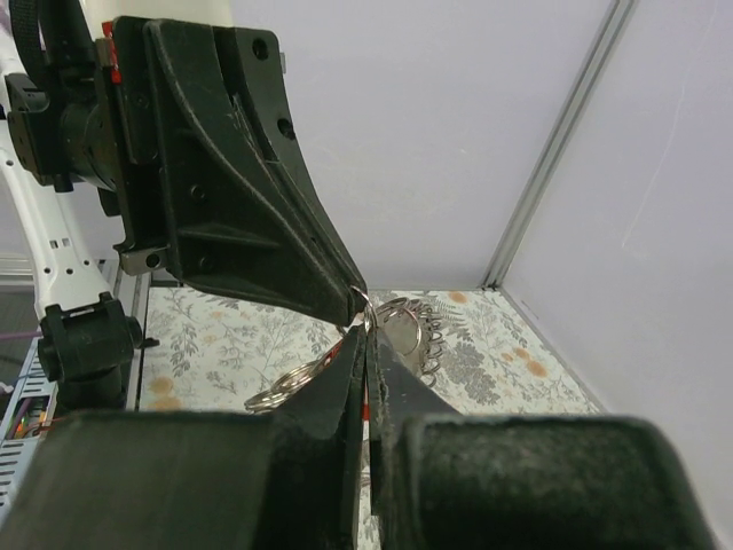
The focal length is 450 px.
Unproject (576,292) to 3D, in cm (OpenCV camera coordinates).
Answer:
(38.8, 2.4, 84.0)

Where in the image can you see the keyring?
(412,327)

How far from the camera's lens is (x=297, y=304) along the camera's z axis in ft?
0.550

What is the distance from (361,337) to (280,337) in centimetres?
58.9

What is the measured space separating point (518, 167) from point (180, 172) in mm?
826

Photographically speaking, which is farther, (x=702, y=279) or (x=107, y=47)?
(x=702, y=279)

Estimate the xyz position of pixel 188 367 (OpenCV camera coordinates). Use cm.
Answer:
(-24.7, 11.8, 60.7)

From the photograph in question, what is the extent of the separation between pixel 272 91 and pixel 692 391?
0.727 m

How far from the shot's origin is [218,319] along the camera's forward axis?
698mm

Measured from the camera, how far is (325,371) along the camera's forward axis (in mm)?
103

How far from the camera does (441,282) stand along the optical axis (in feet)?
3.322

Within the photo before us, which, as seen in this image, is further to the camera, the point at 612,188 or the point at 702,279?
the point at 612,188

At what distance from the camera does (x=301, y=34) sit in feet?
2.096

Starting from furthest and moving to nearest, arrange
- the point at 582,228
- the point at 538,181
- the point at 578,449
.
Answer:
the point at 538,181
the point at 582,228
the point at 578,449

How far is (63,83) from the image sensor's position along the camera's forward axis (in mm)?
237

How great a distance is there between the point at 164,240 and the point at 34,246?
0.332m

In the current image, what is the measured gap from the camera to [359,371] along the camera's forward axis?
10.4cm

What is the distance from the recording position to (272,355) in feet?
2.176
